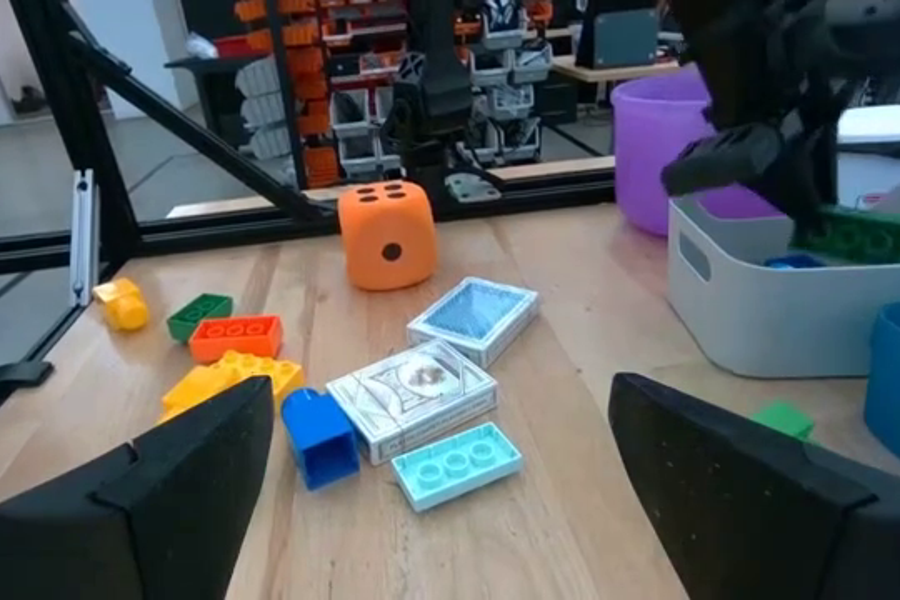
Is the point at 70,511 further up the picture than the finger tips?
No.
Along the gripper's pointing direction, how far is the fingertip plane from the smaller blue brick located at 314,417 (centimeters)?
16.6
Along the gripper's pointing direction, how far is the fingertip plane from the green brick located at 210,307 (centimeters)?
32.5
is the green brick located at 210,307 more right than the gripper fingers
No.
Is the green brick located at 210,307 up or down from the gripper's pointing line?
down
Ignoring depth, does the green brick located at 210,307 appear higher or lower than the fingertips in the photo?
Higher.
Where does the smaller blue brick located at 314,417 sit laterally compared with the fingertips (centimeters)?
left: 5.4
